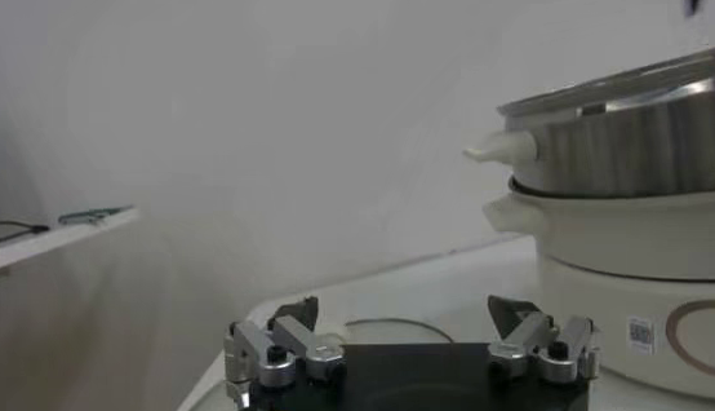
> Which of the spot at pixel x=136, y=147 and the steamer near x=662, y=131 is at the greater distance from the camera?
The spot at pixel x=136, y=147 is further.
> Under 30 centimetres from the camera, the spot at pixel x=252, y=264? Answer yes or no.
No.
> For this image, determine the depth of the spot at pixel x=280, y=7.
I'd estimate 66.5 centimetres.
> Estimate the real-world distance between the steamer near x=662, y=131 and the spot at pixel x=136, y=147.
Best guess: 73.4 centimetres.
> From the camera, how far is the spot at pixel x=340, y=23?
The depth is 66.1 centimetres.
